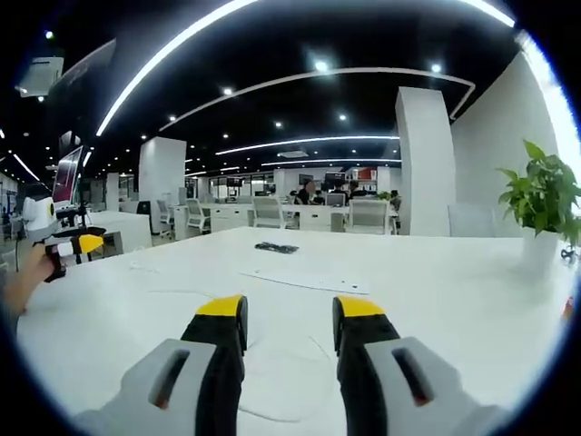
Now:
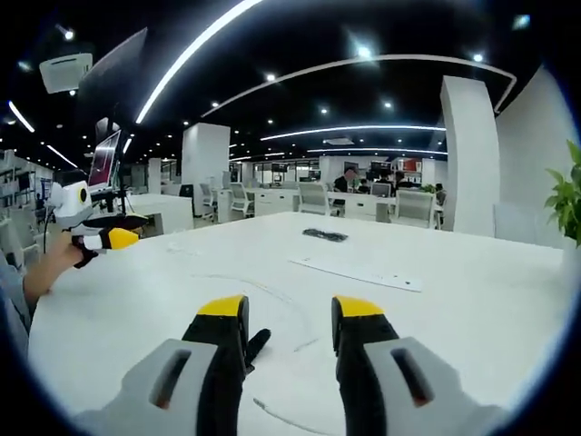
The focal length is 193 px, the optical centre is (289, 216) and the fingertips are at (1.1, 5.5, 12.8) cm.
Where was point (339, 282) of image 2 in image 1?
[290, 290]
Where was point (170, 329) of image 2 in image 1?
[136, 343]
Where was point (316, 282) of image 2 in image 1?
[268, 291]
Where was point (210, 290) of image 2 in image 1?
[171, 305]
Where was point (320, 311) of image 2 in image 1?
[273, 317]
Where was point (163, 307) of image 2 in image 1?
[126, 324]
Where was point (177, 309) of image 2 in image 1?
[140, 326]
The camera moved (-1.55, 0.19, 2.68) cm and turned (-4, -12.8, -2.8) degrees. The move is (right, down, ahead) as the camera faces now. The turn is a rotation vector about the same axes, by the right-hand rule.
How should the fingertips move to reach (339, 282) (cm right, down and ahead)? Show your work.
Same point in image 1: (290, 290)
Lens distortion: small
Without the rotation = (290, 290) rotated by (4, 12.8, 2.8) degrees = (330, 277)
Shift in x = 330 - 339 = -9 px, too small to triangulate
Depth ≈ 32.9 cm
Right of the camera ≈ 9.2 cm
Down from the camera ≈ 12.0 cm
From the fingertips = (right, down, depth) - fingertips = (9.2, 12.0, 32.9) - (1.1, 5.5, 12.8) = (8.1, 6.5, 20.1) cm
Would the fingertips close on that exact spot? no
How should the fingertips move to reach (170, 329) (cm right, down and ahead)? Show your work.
Same point in image 1: (136, 343)
Lens distortion: too large to triangulate
Depth ≈ 17.8 cm
Right of the camera ≈ -15.1 cm
Down from the camera ≈ 14.3 cm
From the fingertips = (right, down, depth) - fingertips = (-15.1, 14.3, 17.8) - (1.1, 5.5, 12.8) = (-16.2, 8.8, 5.0) cm
Would the fingertips close on that exact spot? no
